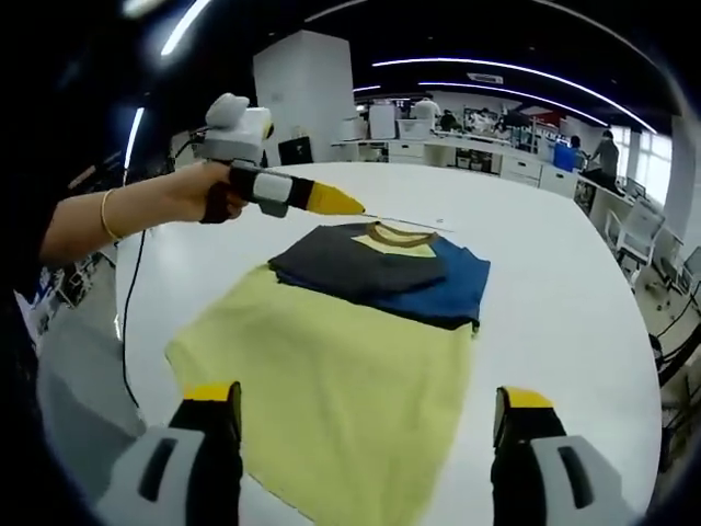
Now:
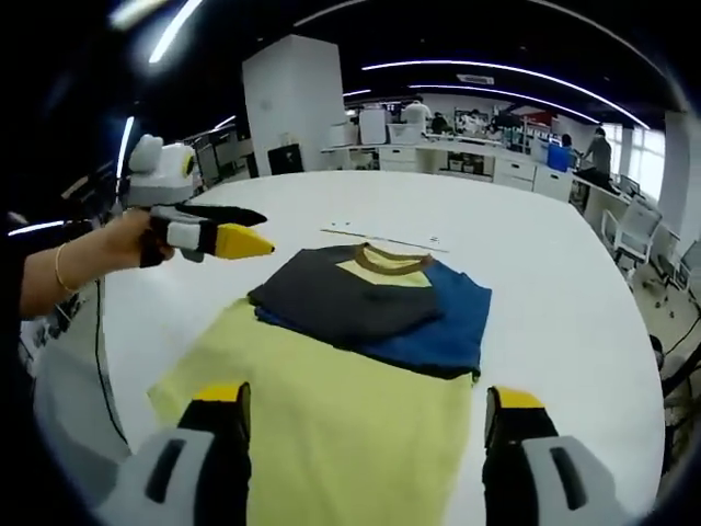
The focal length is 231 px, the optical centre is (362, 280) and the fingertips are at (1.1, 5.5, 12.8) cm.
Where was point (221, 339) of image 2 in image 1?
[244, 297]
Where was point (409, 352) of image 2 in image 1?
[416, 306]
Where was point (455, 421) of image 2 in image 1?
[457, 365]
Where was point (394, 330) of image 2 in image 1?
[403, 289]
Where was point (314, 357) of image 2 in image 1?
[332, 310]
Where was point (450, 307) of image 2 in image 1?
[453, 273]
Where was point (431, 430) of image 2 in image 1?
[435, 370]
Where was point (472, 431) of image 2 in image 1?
[472, 376]
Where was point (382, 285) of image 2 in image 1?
[391, 254]
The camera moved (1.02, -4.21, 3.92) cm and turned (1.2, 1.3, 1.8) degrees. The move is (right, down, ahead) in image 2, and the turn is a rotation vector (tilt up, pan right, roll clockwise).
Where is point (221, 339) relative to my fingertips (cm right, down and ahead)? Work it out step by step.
In image 1: (244, 297)
Lens distortion: too large to triangulate
Depth ≈ 27.5 cm
Right of the camera ≈ -19.9 cm
Down from the camera ≈ 8.3 cm
Offset = (right, down, depth) − fingertips = (-19.9, 8.3, 27.5) − (1.1, 5.5, 12.8) = (-21.0, 2.8, 14.7) cm
If I closed now, would that point be between the fingertips? no
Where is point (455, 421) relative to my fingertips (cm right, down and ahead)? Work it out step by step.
In image 1: (457, 365)
Lens distortion: too large to triangulate
Depth ≈ 16.9 cm
Right of the camera ≈ 8.3 cm
Down from the camera ≈ 12.7 cm
Offset = (right, down, depth) − fingertips = (8.3, 12.7, 16.9) − (1.1, 5.5, 12.8) = (7.2, 7.2, 4.1) cm
If I closed now, would that point be between the fingertips? no
